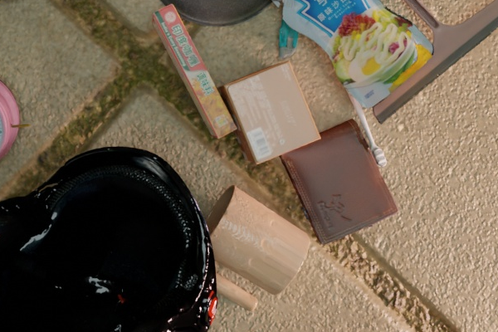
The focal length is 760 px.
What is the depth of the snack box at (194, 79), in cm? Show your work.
Opposite edges: (160, 8), (226, 135)
True size ≈ 16.3 cm
Size in pixels = √((226 − 160)² + (135 − 8)²) = 143 px
Depth = focal length × true size / size in pixels = 760 × 16.3 / 143 = 86.6 cm
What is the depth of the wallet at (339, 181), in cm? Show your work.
Opposite edges: (321, 131), (365, 227)
True size ≈ 12.3 cm
Size in pixels = √((365 − 321)² + (227 − 131)²) = 106 px
Depth = focal length × true size / size in pixels = 760 × 12.3 / 106 = 88.2 cm
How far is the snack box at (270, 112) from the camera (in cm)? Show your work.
Opposite edges: (252, 73), (285, 153)
True size ≈ 9.7 cm
Size in pixels = √((285 − 252)² + (153 − 73)²) = 87 px
Depth = focal length × true size / size in pixels = 760 × 9.7 / 87 = 84.7 cm
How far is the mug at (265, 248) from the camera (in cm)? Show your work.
Opposite edges: (209, 212), (299, 271)
True size ≈ 12.2 cm
Size in pixels = √((299 − 209)² + (271 − 212)²) = 108 px
Depth = focal length × true size / size in pixels = 760 × 12.2 / 108 = 85.9 cm
